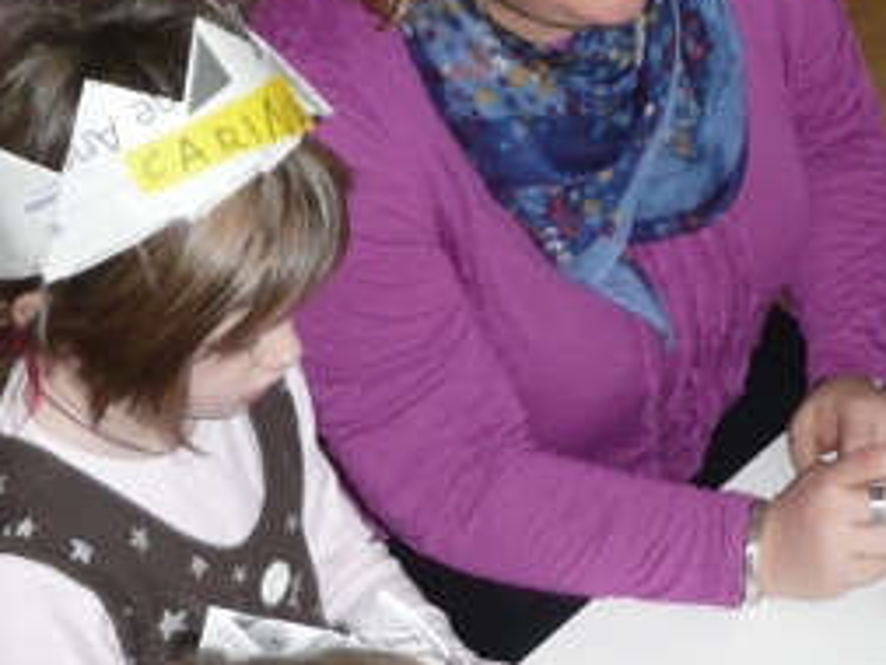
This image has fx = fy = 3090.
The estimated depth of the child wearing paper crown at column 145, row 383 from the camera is 5.6 feet.
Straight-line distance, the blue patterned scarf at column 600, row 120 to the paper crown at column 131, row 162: 1.4 feet.
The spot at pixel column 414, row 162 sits 6.3 feet from the camera.
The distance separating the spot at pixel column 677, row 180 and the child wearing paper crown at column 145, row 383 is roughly 1.6 feet.
